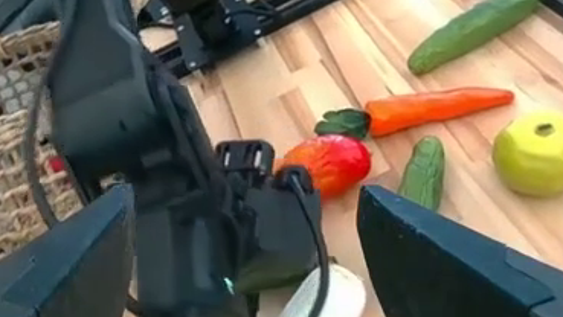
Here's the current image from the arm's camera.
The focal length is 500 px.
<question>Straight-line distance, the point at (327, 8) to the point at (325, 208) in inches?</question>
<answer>Roughly 13.5 inches.</answer>
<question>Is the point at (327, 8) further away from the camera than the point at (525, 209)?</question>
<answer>Yes.</answer>
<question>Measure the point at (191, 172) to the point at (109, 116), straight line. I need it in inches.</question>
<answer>Roughly 2.1 inches.</answer>
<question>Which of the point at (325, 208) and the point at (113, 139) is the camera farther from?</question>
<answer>The point at (325, 208).</answer>
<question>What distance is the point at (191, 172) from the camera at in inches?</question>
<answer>Roughly 10.6 inches.</answer>
